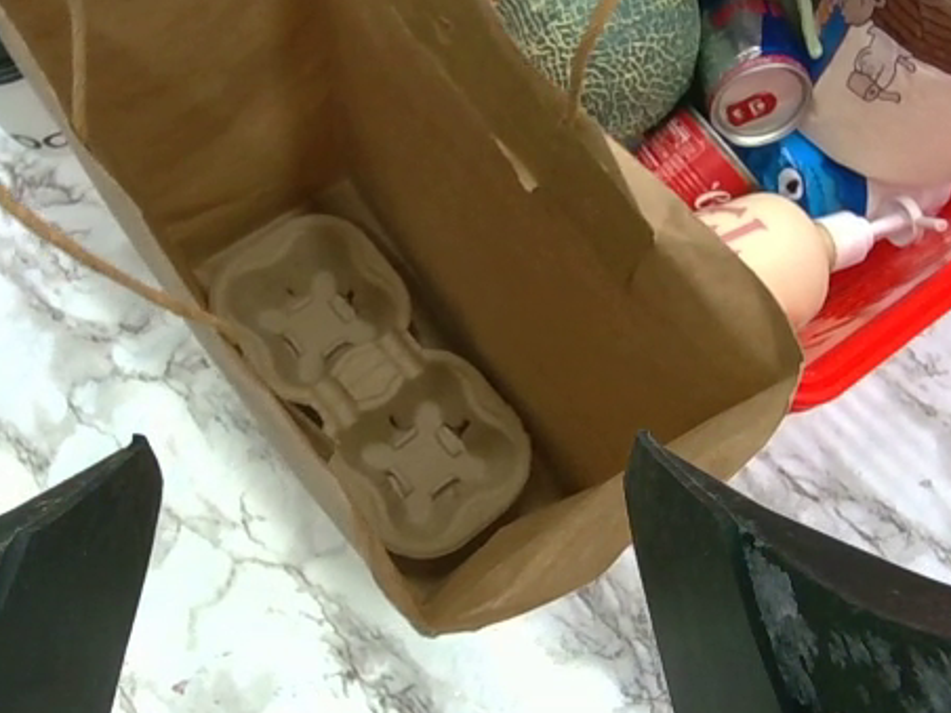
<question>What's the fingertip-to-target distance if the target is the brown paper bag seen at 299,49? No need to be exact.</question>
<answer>0.31 metres, roughly.</answer>
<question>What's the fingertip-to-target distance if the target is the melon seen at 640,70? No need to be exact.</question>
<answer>0.35 metres, roughly.</answer>
